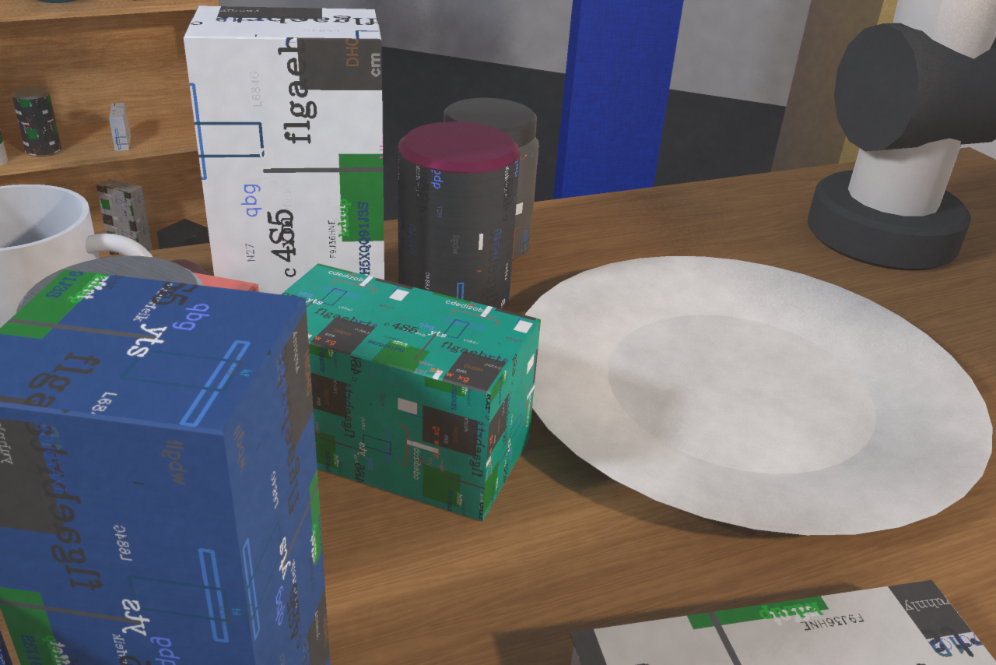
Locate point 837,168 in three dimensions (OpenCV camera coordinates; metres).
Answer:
(0.315, -0.152, 0.843)

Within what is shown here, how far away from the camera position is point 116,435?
20.7 cm

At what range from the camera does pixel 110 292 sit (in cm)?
24.9

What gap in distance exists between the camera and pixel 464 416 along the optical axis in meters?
0.406

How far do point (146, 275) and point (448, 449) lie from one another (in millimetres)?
154

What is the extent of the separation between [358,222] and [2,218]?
0.693 ft

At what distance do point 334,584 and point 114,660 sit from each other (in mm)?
151

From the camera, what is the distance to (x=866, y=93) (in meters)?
0.653

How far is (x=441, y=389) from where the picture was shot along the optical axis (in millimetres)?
403

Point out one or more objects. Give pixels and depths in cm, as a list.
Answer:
- box [289, 139]: 49.1 cm

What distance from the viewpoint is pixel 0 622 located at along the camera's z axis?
1.224 ft

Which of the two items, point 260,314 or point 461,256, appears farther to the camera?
point 461,256

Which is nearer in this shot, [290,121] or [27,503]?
[27,503]

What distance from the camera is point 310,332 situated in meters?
0.425

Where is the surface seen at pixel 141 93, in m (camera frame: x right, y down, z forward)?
(-0.775, -0.520, 1.977)

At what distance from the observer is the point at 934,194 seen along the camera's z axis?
26.47 inches

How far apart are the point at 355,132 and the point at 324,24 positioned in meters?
0.059

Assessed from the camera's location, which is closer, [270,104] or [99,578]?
[99,578]
